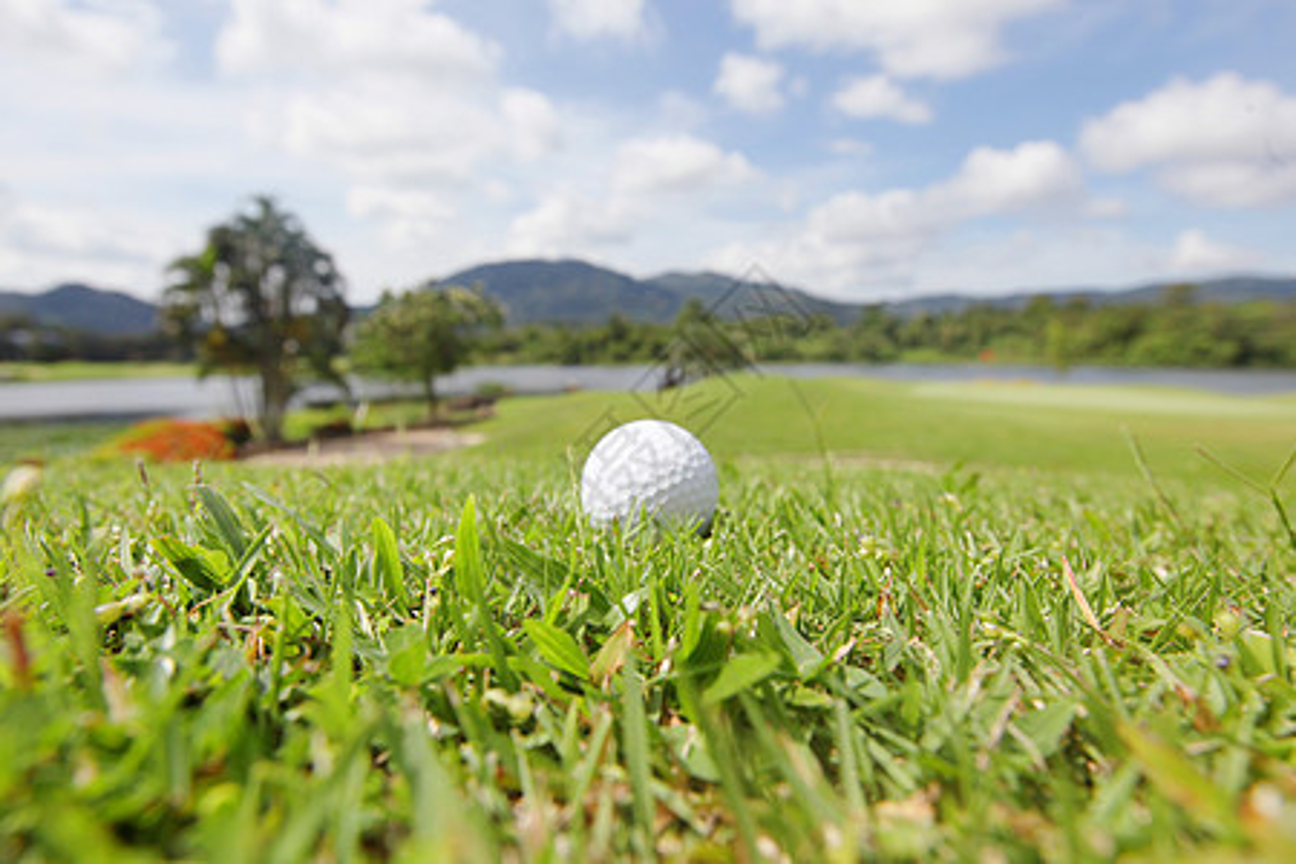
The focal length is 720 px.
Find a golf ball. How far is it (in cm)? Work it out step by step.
Position in the image: (649, 476)
Opposite edges: (583, 473), (718, 482)
Size in the image = sqrt((718 - 583)^2 + (482 - 473)^2) = 135 px
Real size ≈ 4.3 cm
Depth = focal length * real size / size in the image = 720 * 4.3 / 135 = 22.9 cm
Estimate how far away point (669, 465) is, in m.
0.225
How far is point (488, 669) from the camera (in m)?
0.174
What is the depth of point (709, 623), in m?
0.173
